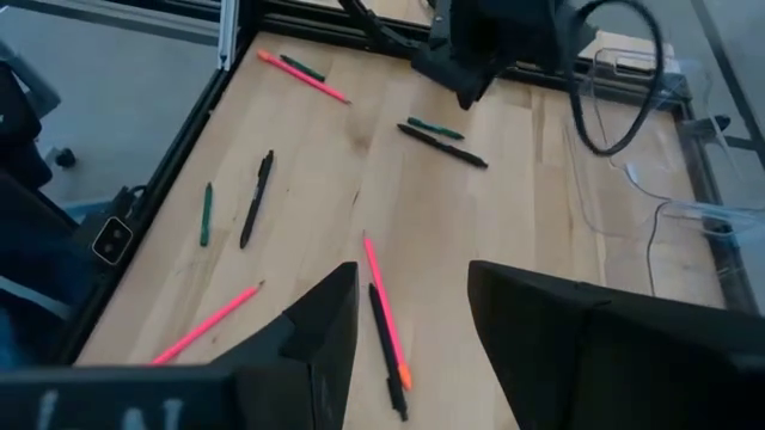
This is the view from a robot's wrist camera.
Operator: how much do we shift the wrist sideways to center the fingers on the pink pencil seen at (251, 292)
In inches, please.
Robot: 6.3 inches left.
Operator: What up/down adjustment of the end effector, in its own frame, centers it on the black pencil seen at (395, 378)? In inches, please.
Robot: 9.6 inches down.
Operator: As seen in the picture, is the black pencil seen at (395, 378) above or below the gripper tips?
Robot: Below.
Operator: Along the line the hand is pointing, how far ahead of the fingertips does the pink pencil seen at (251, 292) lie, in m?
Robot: 0.280 metres.
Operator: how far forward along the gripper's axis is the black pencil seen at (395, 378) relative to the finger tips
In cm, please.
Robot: 21.9 centimetres.
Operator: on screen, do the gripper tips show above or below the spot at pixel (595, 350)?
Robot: Above.
